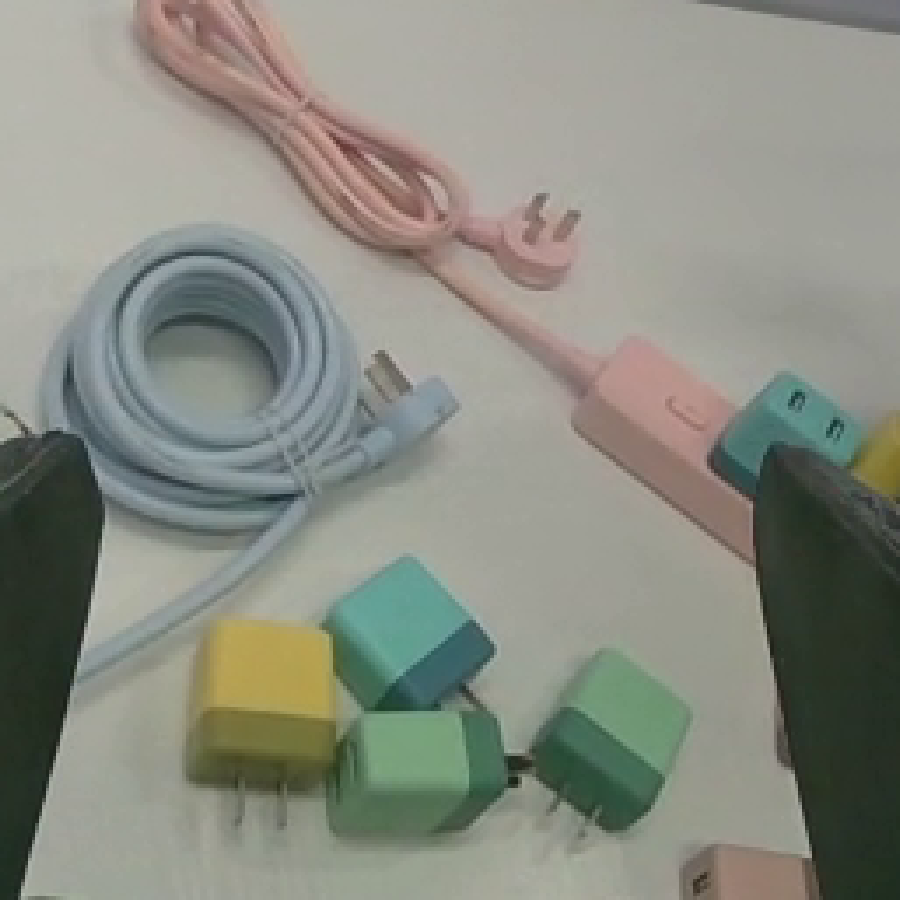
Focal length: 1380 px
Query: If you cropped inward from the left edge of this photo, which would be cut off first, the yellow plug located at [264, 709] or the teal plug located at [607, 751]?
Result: the yellow plug
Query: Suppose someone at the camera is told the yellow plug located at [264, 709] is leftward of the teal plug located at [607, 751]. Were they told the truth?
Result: yes
